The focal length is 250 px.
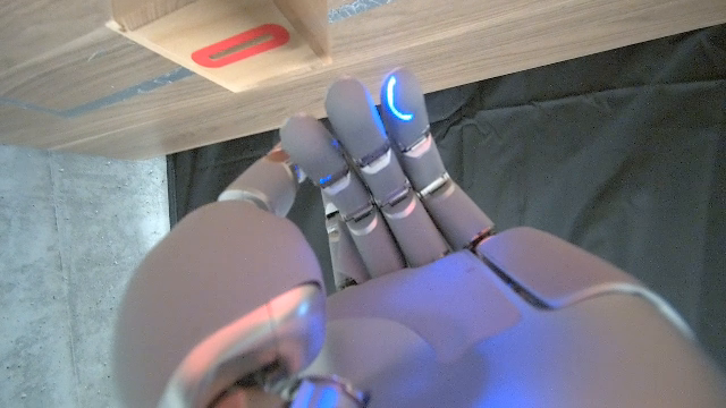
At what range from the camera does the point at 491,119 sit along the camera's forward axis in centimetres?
48.9

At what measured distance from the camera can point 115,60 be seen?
11.36 inches

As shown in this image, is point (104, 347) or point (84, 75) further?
point (104, 347)

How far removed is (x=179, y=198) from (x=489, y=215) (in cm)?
78.4

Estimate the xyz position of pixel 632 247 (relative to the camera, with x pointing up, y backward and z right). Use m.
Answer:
(-0.063, -0.464, 0.506)

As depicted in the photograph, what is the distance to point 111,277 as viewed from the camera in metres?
0.637

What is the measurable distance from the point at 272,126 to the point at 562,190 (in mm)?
593

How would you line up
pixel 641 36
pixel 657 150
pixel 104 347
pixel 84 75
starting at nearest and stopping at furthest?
pixel 84 75, pixel 641 36, pixel 657 150, pixel 104 347

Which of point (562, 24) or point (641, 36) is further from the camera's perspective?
point (641, 36)

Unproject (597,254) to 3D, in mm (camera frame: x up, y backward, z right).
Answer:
(-76, -478, 454)

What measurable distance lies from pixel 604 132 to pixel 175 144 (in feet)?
2.898

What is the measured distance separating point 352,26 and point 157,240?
76.8 centimetres

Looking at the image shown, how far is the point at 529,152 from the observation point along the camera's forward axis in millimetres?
482

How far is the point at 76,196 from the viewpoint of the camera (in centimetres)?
59.3

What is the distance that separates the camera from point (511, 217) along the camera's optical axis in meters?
0.499

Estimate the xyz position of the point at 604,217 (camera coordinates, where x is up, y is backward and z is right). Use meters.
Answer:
(-0.011, -0.469, 0.458)

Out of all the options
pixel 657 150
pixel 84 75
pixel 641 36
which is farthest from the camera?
pixel 657 150

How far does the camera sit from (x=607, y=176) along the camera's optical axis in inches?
18.12

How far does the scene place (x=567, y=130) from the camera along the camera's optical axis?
465 mm

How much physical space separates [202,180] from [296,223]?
0.966 feet

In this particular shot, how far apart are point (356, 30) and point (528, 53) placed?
0.951 ft

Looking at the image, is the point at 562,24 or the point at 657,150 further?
the point at 657,150

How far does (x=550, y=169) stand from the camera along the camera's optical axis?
1.567 feet
